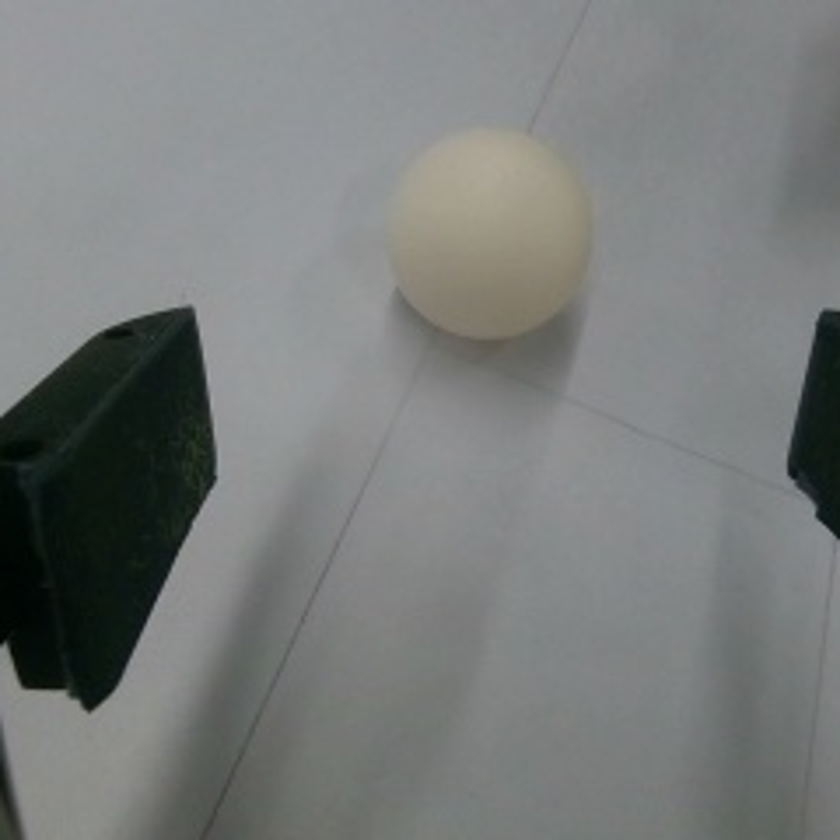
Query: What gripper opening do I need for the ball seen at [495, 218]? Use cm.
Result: 3.7
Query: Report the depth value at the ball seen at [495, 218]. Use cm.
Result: 13.1
